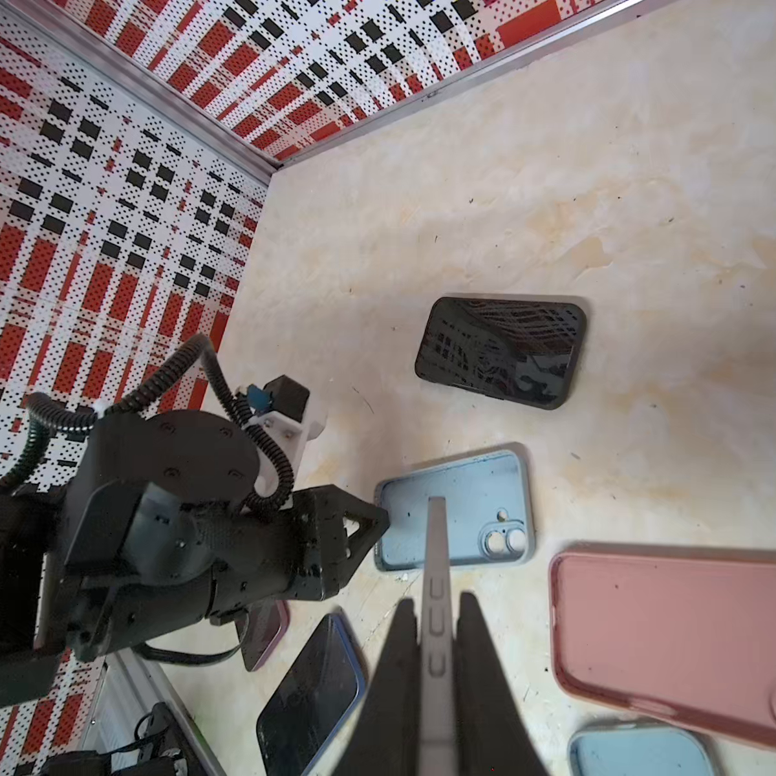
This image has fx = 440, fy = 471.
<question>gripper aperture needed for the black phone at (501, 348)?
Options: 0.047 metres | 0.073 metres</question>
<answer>0.073 metres</answer>
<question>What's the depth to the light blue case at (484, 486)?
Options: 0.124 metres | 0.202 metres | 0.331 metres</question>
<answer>0.331 metres</answer>
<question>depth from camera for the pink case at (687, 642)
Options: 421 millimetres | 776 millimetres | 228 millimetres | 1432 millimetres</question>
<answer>228 millimetres</answer>
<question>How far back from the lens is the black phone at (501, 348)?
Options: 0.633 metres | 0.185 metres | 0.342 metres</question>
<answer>0.342 metres</answer>
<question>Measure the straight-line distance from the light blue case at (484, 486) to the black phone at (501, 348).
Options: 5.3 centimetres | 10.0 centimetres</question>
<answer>10.0 centimetres</answer>
